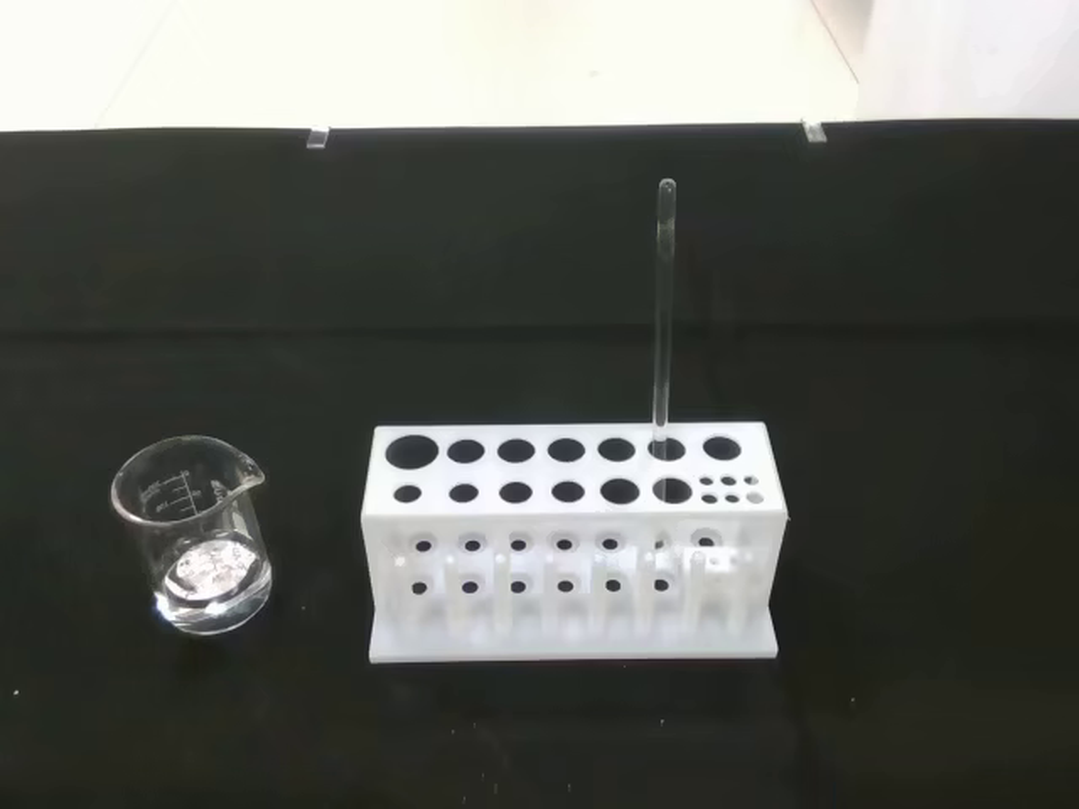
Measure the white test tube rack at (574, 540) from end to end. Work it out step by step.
Physical size ≈ 22.9 cm
Edges: (363, 544), (783, 540)
Apparent size = sqrt((783 - 363)^2 + (544 - 540)^2) = 420 px
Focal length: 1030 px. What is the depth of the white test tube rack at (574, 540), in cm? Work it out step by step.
Distance from the camera = focal length * physical size / apparent size = 1030 * 22.9 / 420 = 56.2 cm
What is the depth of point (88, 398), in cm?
75.1
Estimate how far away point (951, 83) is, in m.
1.582
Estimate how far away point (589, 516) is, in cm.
55.0
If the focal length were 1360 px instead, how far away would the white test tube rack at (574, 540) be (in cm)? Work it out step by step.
Distance from the camera = focal length * physical size / apparent size = 1360 * 22.9 / 420 = 74.2 cm
